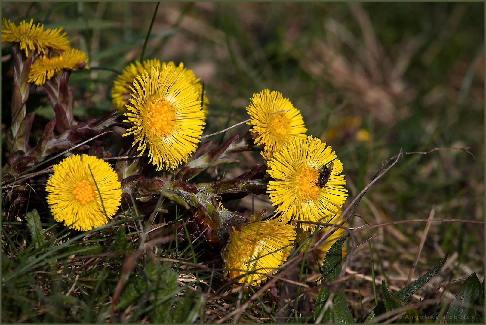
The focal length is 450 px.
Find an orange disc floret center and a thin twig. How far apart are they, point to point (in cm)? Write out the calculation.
Orange disc floret center: pixel (161, 117), depth ≈ 13.9 cm
Thin twig: pixel (239, 124), depth ≈ 15.7 cm
Difference in the image plane ≈ 2.4 cm
Depth difference = 15.7 - 13.9 = 1.8 cm
Straight-line distance = sqrt(difference in the image plane^2 + depth difference^2) = sqrt(2.4^2 + 1.8^2) = 3.0 cm
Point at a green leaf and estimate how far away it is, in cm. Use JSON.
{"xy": [35, 227], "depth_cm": 13.4}
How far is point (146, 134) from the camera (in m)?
0.136
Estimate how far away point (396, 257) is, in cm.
20.1
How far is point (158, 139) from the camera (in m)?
0.139
